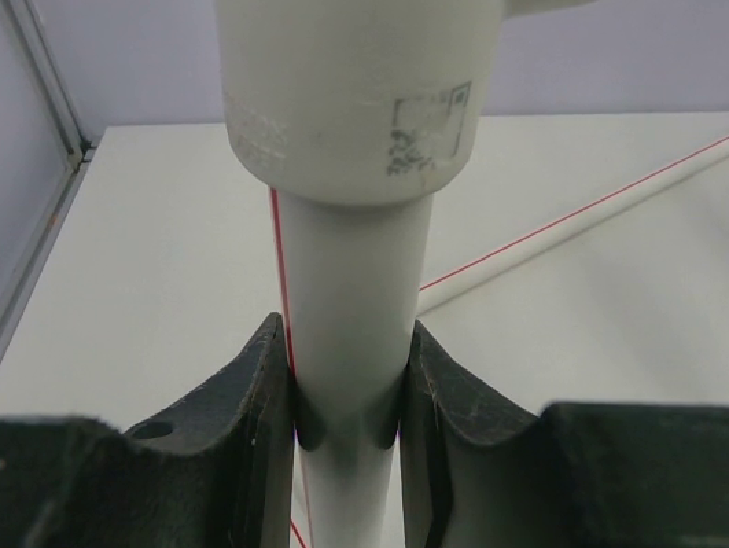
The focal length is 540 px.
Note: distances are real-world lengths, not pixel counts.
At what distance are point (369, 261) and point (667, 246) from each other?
1.864 ft

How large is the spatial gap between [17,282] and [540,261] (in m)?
0.546

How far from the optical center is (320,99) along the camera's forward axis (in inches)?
2.41

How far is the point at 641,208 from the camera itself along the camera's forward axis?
598 mm

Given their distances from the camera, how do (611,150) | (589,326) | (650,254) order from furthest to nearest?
(611,150) > (650,254) > (589,326)

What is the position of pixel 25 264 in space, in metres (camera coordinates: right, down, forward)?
(-0.371, -0.010, 0.581)

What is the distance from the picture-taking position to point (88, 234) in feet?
1.822

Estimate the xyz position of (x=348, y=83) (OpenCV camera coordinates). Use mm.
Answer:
(-2, -21, 60)

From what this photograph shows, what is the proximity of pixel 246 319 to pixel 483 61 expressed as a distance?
0.441 meters

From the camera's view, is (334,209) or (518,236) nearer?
(334,209)

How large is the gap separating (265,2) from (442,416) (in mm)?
60

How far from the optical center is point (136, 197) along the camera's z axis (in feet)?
1.961

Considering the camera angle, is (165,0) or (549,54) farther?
(549,54)

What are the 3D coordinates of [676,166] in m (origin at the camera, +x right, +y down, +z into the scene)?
(0.363, -0.125, 0.624)

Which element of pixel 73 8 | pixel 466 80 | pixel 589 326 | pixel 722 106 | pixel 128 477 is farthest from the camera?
pixel 722 106

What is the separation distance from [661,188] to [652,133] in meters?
0.122

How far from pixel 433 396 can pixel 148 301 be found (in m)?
0.458

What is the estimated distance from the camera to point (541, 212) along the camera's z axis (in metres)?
0.590

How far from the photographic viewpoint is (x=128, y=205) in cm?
58.8

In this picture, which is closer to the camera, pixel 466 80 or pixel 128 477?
pixel 128 477

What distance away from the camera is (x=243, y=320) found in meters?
0.483

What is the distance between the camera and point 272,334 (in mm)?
125

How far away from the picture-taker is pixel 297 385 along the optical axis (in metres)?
0.118
